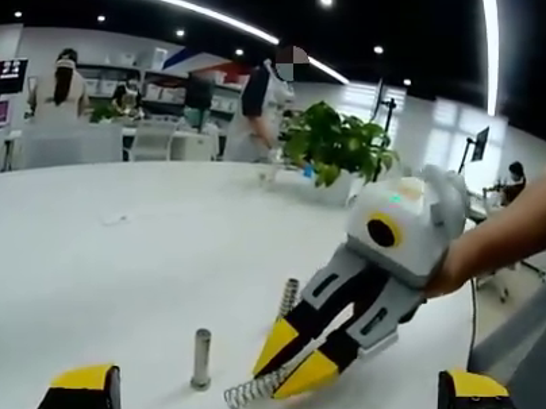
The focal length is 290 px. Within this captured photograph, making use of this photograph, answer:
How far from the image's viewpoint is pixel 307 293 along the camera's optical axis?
21.1cm

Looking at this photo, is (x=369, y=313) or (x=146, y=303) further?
(x=146, y=303)

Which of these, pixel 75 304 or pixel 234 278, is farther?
pixel 234 278

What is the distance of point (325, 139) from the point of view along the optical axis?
2.869 feet

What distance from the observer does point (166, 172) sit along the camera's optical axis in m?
0.98

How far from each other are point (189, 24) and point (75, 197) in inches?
209.35

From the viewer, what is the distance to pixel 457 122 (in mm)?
3934

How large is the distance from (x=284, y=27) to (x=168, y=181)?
4.44 metres

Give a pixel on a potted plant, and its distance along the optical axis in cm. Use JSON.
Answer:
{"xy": [333, 142], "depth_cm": 86.8}

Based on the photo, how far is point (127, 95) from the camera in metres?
3.56

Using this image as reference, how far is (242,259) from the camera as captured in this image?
427mm

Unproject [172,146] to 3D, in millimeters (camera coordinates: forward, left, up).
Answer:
(3053, 1133, 676)

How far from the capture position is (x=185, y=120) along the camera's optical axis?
13.594 feet

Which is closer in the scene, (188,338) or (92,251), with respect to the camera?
(188,338)

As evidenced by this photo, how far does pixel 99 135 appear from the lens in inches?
40.47

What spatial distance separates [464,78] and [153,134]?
444.5cm

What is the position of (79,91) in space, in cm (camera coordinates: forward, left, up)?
(171.6, 149.3, 92.9)

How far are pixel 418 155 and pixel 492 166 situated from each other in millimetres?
1335
